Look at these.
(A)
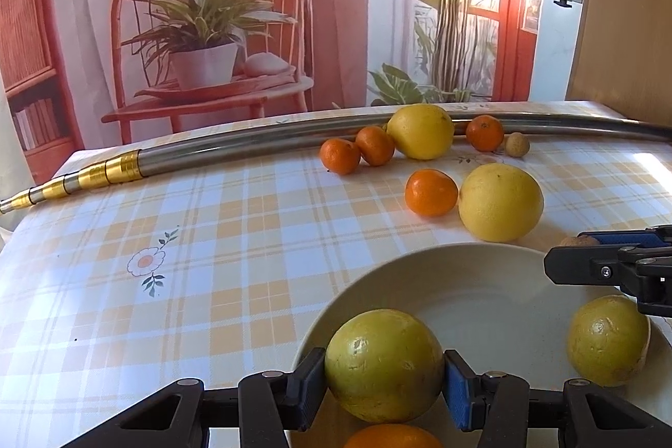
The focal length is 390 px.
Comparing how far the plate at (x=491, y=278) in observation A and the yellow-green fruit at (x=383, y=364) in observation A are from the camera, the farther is the plate.
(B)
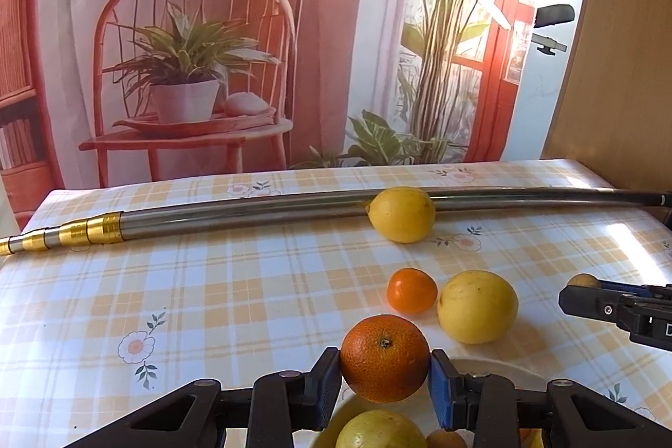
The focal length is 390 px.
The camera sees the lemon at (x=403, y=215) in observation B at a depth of 34.9 centimetres.
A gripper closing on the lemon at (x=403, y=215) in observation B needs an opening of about 6.3 centimetres.
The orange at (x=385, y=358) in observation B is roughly 3.4 centimetres across.
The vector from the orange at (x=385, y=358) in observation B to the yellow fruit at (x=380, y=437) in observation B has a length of 6.3 centimetres.
